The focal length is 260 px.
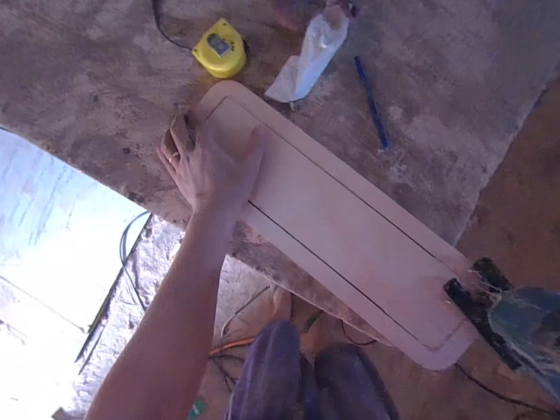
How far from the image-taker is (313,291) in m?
0.39

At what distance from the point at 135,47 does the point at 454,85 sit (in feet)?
1.57

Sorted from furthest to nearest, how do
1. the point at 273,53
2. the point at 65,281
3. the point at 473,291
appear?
the point at 65,281 → the point at 273,53 → the point at 473,291

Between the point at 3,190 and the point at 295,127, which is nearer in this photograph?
the point at 295,127

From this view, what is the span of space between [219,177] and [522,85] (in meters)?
0.42

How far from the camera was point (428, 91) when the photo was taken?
1.226 feet

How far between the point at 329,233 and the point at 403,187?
0.12 m

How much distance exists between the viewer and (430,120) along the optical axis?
0.37 meters

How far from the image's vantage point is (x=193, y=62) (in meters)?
0.40

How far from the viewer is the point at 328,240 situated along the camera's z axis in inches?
14.63

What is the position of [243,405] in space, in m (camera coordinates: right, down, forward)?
(-0.072, 0.383, 0.519)

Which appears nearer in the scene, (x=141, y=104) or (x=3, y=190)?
(x=141, y=104)

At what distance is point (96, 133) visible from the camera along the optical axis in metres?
0.41

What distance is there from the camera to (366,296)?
0.36 meters

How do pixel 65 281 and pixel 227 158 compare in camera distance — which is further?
pixel 65 281

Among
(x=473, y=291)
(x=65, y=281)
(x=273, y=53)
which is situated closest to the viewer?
(x=473, y=291)

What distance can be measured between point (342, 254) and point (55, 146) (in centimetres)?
47.1

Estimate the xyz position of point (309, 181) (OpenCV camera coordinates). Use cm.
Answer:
(4.2, -4.1, 37.3)

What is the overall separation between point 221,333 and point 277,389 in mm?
704

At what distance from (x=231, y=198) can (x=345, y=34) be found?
26.9 centimetres

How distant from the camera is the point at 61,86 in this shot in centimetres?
42.5

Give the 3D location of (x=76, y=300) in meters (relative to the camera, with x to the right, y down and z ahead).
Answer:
(-0.932, 0.414, 1.209)

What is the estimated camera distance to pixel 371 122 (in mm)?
379
